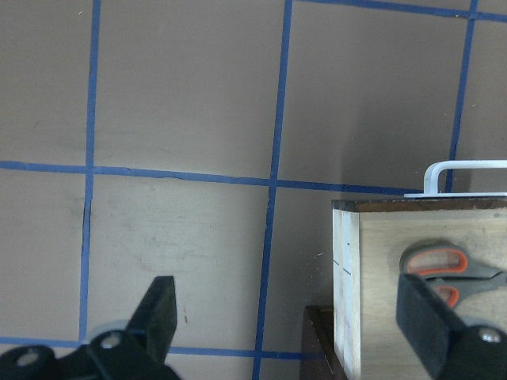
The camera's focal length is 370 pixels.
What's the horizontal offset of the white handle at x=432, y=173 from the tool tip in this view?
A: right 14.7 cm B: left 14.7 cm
A: right 14.7 cm

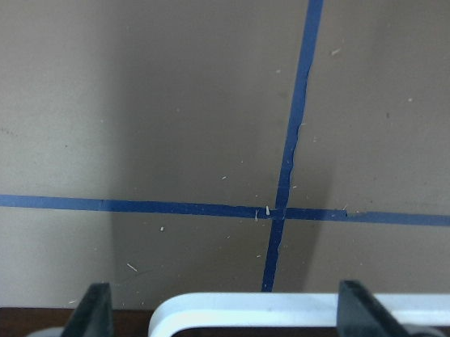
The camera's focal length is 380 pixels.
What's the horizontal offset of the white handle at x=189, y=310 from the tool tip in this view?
Left 1.4 cm.

